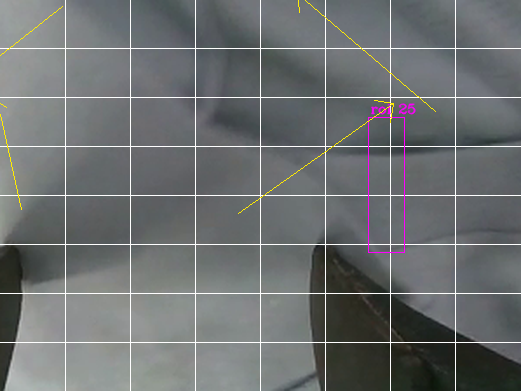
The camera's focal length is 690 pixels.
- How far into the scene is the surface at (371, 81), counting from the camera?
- 142 millimeters
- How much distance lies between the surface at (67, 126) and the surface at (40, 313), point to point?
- 49 millimeters
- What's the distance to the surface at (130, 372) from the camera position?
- 171 millimeters
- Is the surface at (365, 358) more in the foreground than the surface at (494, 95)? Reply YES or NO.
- YES
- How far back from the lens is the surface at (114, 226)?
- 151 millimeters
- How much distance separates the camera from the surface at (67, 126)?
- 142 millimeters
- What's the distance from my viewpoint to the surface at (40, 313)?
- 162 millimeters
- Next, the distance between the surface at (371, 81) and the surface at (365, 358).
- 61 millimeters
